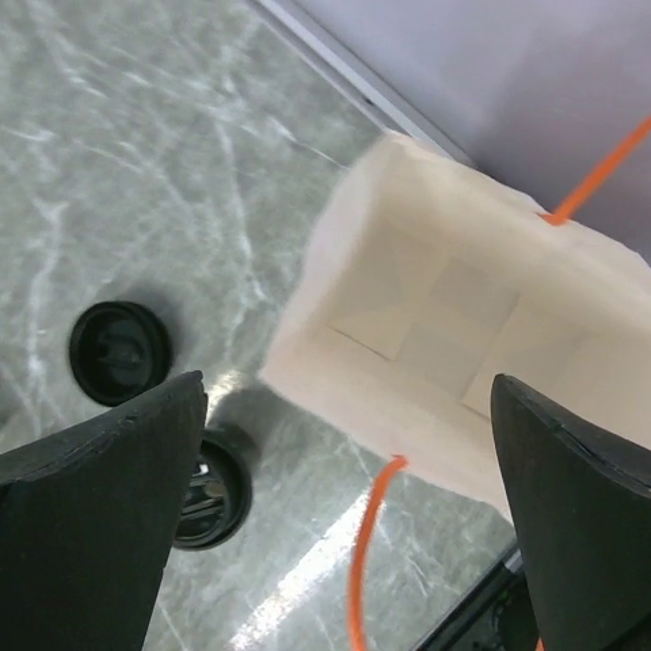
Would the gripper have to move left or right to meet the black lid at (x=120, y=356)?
Looks like left.
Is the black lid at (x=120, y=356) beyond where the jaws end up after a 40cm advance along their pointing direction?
no
